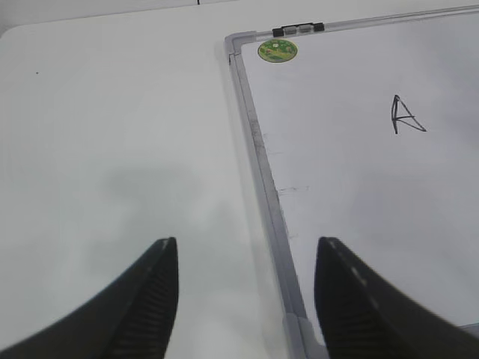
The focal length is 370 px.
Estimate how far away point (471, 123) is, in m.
0.410
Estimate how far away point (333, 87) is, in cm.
45.8
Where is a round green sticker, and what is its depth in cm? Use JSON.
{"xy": [277, 51], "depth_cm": 50.7}
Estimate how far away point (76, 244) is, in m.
0.349
